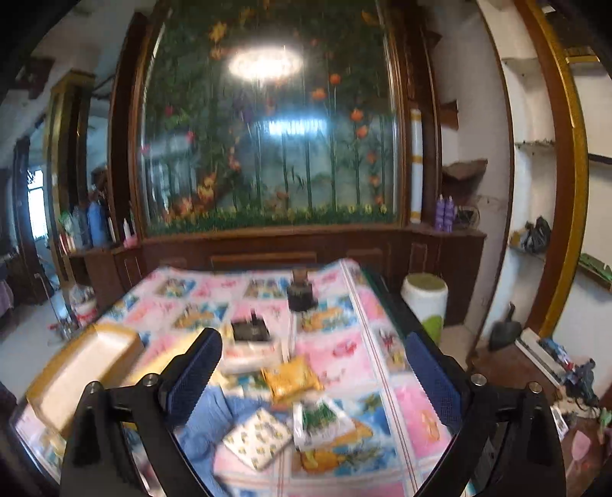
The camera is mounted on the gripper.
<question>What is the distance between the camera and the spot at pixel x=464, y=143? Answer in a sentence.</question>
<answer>The camera is separated from the spot at pixel x=464, y=143 by 137 cm.</answer>
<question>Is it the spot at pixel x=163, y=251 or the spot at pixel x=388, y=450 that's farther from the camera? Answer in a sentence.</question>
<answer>Of the spot at pixel x=163, y=251 and the spot at pixel x=388, y=450, the one with the larger depth is the spot at pixel x=163, y=251.</answer>
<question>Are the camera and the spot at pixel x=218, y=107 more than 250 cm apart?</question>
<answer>No</answer>
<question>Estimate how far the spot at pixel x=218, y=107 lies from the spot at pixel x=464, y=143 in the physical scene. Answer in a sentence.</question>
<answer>Between the spot at pixel x=464, y=143 and the spot at pixel x=218, y=107, the distance is 178 cm.</answer>
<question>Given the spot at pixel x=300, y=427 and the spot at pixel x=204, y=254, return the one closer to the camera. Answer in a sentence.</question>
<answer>Of the two, the spot at pixel x=300, y=427 and the spot at pixel x=204, y=254, the one nearest the camera is the spot at pixel x=300, y=427.</answer>
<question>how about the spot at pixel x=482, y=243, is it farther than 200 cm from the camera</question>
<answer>No</answer>
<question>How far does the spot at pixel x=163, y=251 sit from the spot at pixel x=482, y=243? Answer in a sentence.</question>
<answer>Taking depth into account, the spot at pixel x=482, y=243 and the spot at pixel x=163, y=251 are 221 cm apart.</answer>
